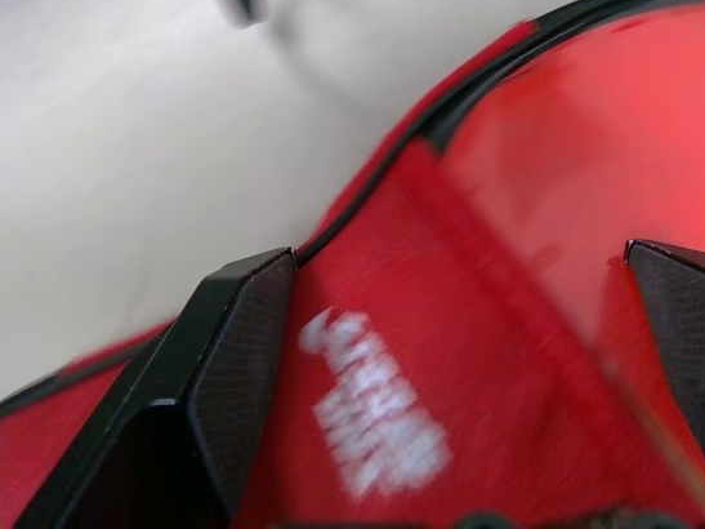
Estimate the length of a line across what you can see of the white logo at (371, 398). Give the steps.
Real size ≈ 1.7 cm
Edges: (318, 423), (407, 383)
Size in pixels = √((407 - 318)² + (423 - 383)²) = 98 px
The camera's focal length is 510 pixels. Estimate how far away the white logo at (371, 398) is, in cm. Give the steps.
Depth = focal length × real size / size in pixels = 510 × 1.7 / 98 = 8.8 cm
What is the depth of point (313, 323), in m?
0.100
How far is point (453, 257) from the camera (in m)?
0.103
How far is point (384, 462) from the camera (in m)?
0.086
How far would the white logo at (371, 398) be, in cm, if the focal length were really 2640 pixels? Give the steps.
Depth = focal length × real size / size in pixels = 2640 × 1.7 / 98 = 45.8 cm
